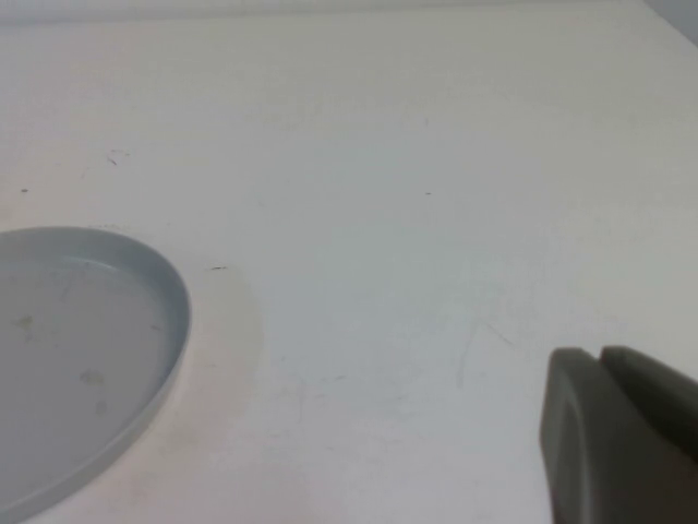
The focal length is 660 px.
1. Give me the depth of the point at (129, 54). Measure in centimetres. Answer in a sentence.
Seen from the camera, the point at (129, 54) lies at a depth of 62.0 cm.
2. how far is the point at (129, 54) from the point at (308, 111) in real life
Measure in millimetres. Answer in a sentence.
The vector from the point at (308, 111) to the point at (129, 54) has a length of 211 mm.
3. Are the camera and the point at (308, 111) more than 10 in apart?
yep
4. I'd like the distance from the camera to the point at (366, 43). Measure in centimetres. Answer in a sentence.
In camera coordinates, the point at (366, 43) has a depth of 63.4 cm.
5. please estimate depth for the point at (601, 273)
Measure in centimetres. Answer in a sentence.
In this image, the depth of the point at (601, 273) is roughly 36.9 cm.
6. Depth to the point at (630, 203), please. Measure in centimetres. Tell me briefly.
The point at (630, 203) sits 42.0 cm from the camera.
